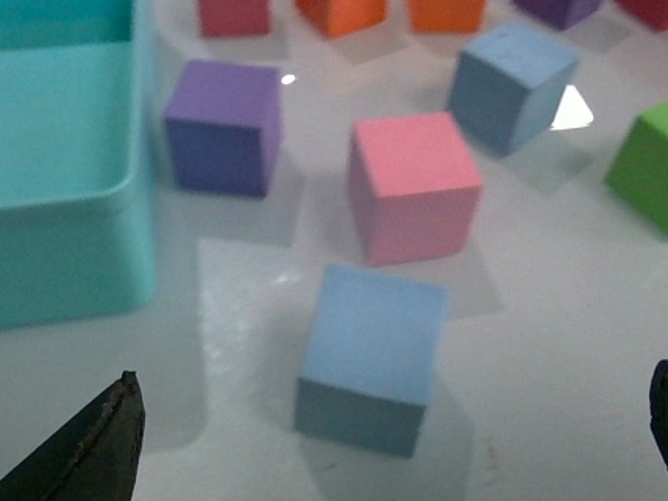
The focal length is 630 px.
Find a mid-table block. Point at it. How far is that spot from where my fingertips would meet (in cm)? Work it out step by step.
Where the fingertips would meet: at (377, 368), depth ≈ 10.2 cm
Mid-table block: at (512, 85), depth ≈ 39.5 cm
Forward = object depth − fingertip depth = 39.5 − 10.2 = 29.3 cm
Right of the fingertips ≈ 11.2 cm
Down from the fingertips ≈ -11.8 cm
Total distance = √(forward² + right² + down²) = √(29.3² + 11.2² + (-11.8)²) = 33.5 cm
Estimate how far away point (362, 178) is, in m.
0.347
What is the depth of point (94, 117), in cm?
44.5
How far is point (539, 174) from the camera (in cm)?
42.5
